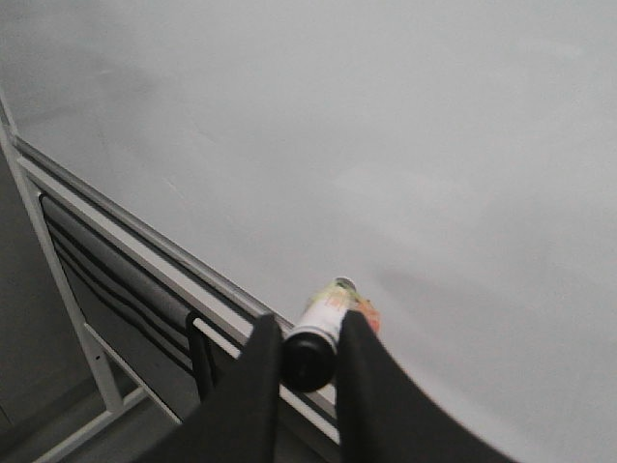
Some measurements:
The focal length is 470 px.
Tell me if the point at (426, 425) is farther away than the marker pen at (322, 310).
No.
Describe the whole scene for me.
A broad, plain pale surface fills most of the view, with a metal frame along its edge and a dark grey area beyond it. Near the bottom, dark gripper fingers are around a small cylindrical object with a black round end, a white body and some reddish-orange colouring.
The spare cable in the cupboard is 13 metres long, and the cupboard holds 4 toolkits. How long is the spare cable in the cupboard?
13 metres
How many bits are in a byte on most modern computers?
Eight bits
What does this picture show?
It shows a dark gripper at a small cylinder with a black end, over the edge of a large pale surface.
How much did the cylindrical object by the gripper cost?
I can't tell its price from the photo.
